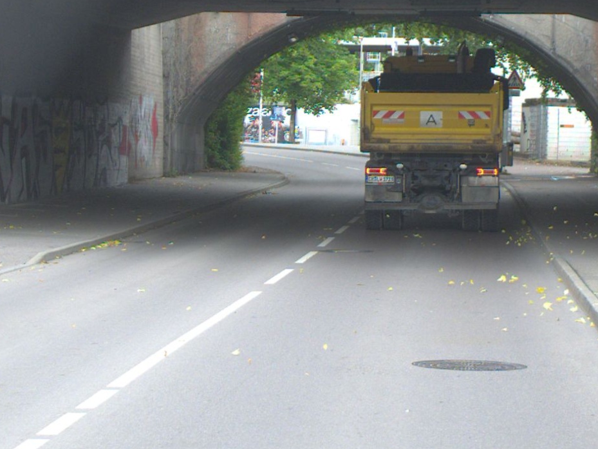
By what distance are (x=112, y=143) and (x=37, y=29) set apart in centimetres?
1010

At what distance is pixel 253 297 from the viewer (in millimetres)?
23752

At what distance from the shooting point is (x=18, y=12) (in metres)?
43.6

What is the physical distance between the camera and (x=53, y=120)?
156 ft

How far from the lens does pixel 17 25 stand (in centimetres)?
4355

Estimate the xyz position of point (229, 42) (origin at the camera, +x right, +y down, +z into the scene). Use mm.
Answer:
(-2216, -5744, 70035)

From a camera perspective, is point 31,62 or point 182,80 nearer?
point 31,62

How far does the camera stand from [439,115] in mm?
39099

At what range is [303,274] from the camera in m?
28.0

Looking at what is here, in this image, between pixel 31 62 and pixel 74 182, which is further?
pixel 74 182

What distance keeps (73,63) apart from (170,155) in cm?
1708

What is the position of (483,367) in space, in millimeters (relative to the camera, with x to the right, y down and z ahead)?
(1394, 1074, 16730)

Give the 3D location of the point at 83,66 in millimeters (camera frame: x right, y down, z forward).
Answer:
(-4988, -3637, 50918)

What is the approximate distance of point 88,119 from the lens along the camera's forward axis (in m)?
51.6

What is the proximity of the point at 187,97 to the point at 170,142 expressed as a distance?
12.5 ft

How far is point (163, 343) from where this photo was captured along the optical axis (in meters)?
18.2

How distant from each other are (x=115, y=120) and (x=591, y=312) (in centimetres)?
3477

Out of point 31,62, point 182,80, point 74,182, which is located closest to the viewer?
point 31,62

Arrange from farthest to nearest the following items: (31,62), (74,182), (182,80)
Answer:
(182,80) > (74,182) > (31,62)

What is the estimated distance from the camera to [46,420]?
12.9m

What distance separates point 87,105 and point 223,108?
24.4 metres

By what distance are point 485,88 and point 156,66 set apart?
21376 millimetres
